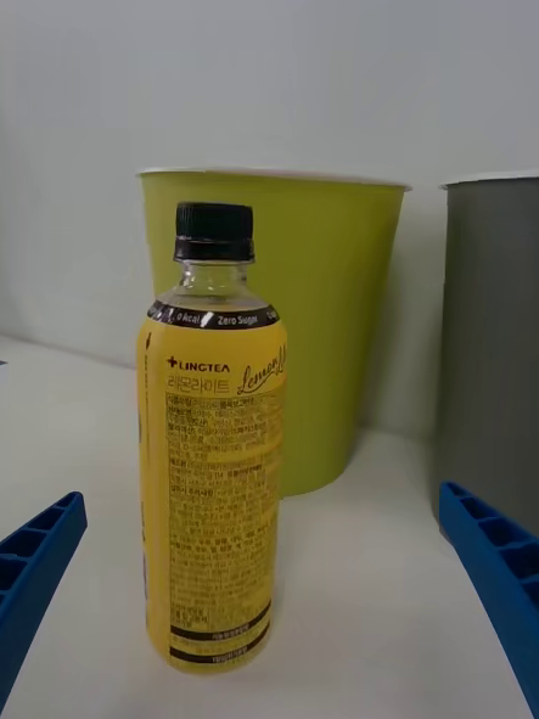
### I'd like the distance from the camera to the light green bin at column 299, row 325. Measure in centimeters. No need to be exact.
roughly 31cm

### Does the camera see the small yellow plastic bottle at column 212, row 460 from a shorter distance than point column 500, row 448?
yes

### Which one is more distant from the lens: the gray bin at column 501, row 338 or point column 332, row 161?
point column 332, row 161

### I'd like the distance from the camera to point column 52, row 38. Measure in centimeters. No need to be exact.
roughly 55cm

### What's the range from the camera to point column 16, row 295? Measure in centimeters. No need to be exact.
roughly 71cm

